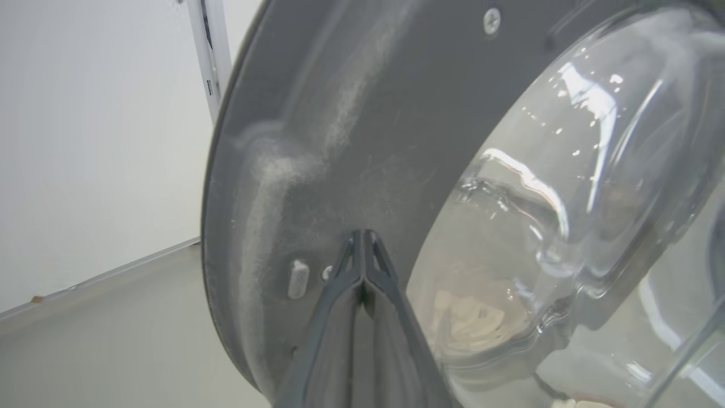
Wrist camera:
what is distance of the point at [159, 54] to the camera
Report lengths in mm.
452 mm
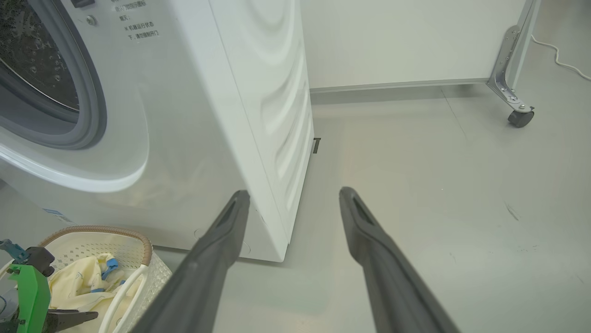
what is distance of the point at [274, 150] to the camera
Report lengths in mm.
359 mm
